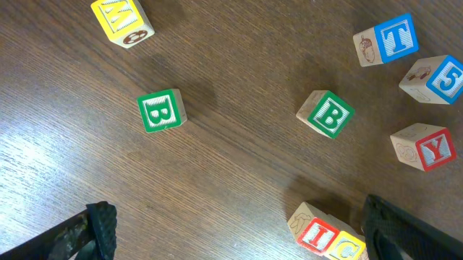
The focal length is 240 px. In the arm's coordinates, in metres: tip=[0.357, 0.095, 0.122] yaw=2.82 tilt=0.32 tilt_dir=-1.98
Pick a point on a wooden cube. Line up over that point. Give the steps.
Wooden cube: pixel (422, 141)
Where the gripper would land: (226, 146)
Error right in the image ≈ 0.167 m
Error up in the image ≈ 0.010 m
Image right, in the arm's axes = (cos(yaw), sin(yaw)) = (cos(2.82), sin(2.82)) = (-0.949, 0.316)
Image up, in the arm's axes = (-sin(yaw), cos(yaw)) = (-0.316, -0.949)
Move = error right × image right + error up × image up = 0.167 × (-0.949, 0.316) + 0.010 × (-0.316, -0.949) = (-0.162, 0.043) m
Target = tip + move = (0.357, 0.095) + (-0.162, 0.043) = (0.195, 0.138) m
Distance to move = √((-0.162)² + 0.043²) = 0.168 m
Lined up before moving (within 0.02 m)? 0.168 ≥ 0.02, so no
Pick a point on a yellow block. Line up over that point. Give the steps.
Yellow block: pixel (346, 248)
Where the gripper would land: (226, 146)
Error right in the image ≈ 0.109 m
Error up in the image ≈ -0.090 m
Image right, in the arm's axes = (cos(yaw), sin(yaw)) = (cos(2.82), sin(2.82)) = (-0.949, 0.316)
Image up, in the arm's axes = (-sin(yaw), cos(yaw)) = (-0.316, -0.949)
Move = error right × image right + error up × image up = 0.109 × (-0.949, 0.316) + (-0.090) × (-0.316, -0.949) = (-0.075, 0.120) m
Target = tip + move = (0.357, 0.095) + (-0.075, 0.120) = (0.282, 0.215) m
Distance to move = √((-0.075)² + 0.120²) = 0.142 m
Lined up before moving (within 0.02 m)? 0.142 ≥ 0.02, so no
